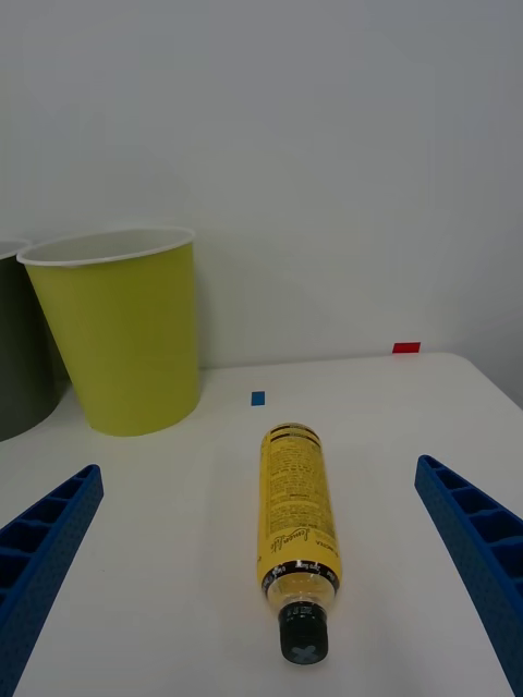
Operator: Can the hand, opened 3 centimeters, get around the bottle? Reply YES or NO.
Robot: NO
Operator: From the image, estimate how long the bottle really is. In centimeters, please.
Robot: 20.4 centimeters
